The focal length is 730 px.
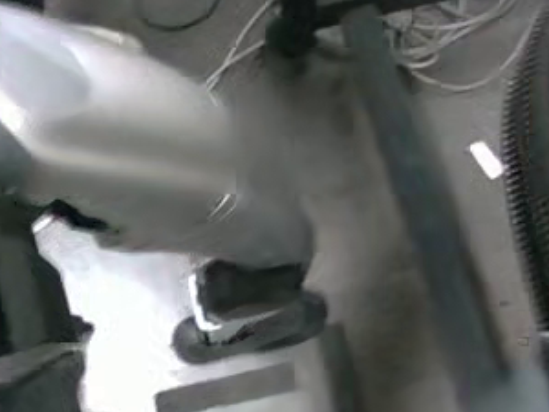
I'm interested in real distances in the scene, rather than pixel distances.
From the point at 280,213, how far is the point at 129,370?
54.6 cm

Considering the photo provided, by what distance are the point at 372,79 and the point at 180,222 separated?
0.749 m

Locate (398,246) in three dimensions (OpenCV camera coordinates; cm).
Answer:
(17.9, 6.0, 106.9)

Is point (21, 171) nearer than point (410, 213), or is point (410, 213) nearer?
point (21, 171)

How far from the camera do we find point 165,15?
117.4 cm

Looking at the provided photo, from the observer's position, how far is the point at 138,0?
1184mm

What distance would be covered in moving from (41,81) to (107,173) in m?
0.056

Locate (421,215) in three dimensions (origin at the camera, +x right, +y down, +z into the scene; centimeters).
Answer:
(21.0, 1.5, 105.9)

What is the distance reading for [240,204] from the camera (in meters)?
0.453

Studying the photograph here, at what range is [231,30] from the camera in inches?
45.90

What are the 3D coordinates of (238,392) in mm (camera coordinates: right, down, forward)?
(-48, 250, 948)

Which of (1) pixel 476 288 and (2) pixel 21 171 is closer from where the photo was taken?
(2) pixel 21 171

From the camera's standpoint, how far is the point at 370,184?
1109 mm

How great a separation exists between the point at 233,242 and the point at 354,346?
1.817ft

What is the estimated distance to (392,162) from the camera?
109.7 centimetres

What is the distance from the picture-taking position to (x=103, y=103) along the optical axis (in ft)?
1.109

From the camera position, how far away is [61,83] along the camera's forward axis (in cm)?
32.0

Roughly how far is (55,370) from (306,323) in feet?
2.431

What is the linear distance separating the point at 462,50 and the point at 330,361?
0.514 m

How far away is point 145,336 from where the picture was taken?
0.996m
